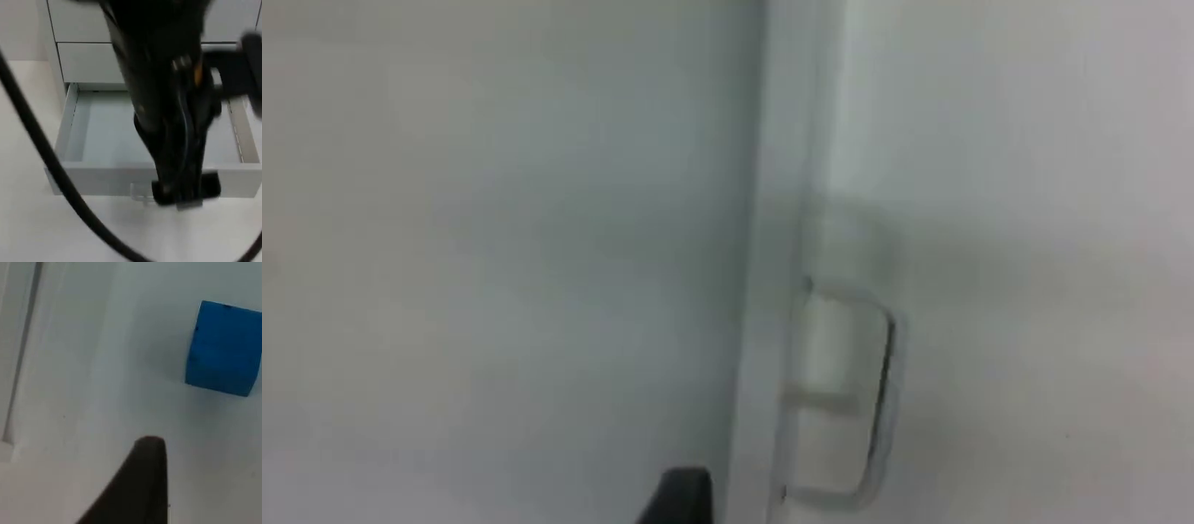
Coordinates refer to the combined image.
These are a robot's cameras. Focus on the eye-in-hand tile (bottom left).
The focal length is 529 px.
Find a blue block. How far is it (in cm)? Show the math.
Pixel: (226, 347)
Edges: (191, 341), (261, 356)
Size in the image = sqrt((261 - 191)**2 + (356 - 341)**2) = 72 px
Real size ~ 5.0 cm
Distance = focal length * real size / size in the image = 529 * 5.0 / 72 = 36.7 cm
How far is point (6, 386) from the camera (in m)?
0.38
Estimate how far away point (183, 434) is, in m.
0.40
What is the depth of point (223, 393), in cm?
41.0
